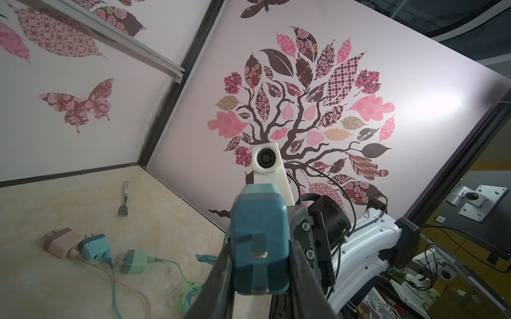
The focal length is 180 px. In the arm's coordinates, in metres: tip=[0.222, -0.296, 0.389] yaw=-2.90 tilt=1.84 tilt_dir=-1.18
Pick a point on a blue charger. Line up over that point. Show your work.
Blue charger: pixel (259, 242)
Going straight down, the gripper lands: below the image
Error right in the image ≈ -0.005 m
Error up in the image ≈ -0.011 m (as if seen from straight overhead; perspective puts the point's pixel above the landing spot)
Image right, in the arm's axes = (cos(yaw), sin(yaw)) = (cos(-2.90), sin(-2.90)) = (-0.971, -0.239)
Image up, in the arm's axes = (-sin(yaw), cos(yaw)) = (0.239, -0.971)
Move = error right × image right + error up × image up = -0.005 × (-0.971, -0.239) + (-0.011) × (0.239, -0.971) = (0.002, 0.012) m
Goal = tip + move = (0.222, -0.296) + (0.002, 0.012) = (0.224, -0.284) m
Length of the move = √(0.002² + 0.012²) = 0.012 m
Lined up before the move (within 0.02 m)? 0.012 < 0.02, so yes
